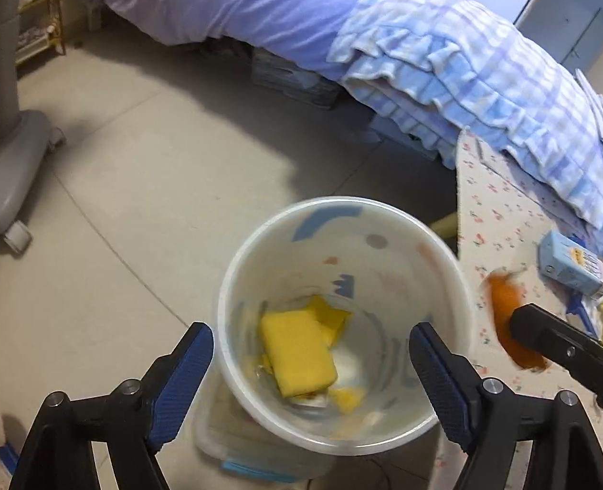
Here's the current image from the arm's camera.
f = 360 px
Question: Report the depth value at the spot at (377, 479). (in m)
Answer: 0.383

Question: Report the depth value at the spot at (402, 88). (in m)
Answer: 0.370

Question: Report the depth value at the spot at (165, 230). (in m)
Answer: 0.512

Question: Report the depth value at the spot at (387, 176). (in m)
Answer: 0.736

